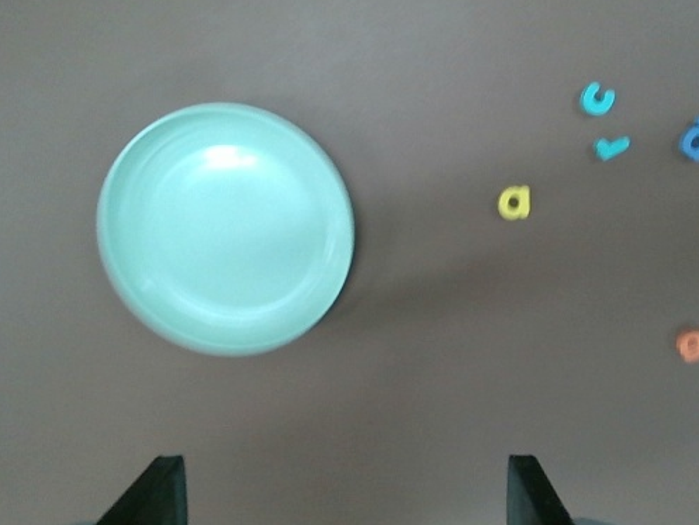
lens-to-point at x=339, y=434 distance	50.1 centimetres.
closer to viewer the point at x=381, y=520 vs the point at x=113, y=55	The point at x=113, y=55.
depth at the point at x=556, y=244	45.5 centimetres.
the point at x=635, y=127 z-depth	43.0 centimetres.
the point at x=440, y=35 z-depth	41.7 centimetres.
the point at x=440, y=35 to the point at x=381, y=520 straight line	43.8 centimetres.
